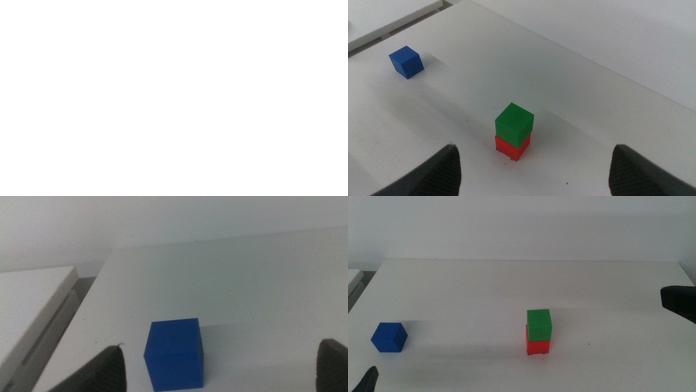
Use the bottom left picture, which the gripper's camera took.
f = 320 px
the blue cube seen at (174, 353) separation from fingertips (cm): 17
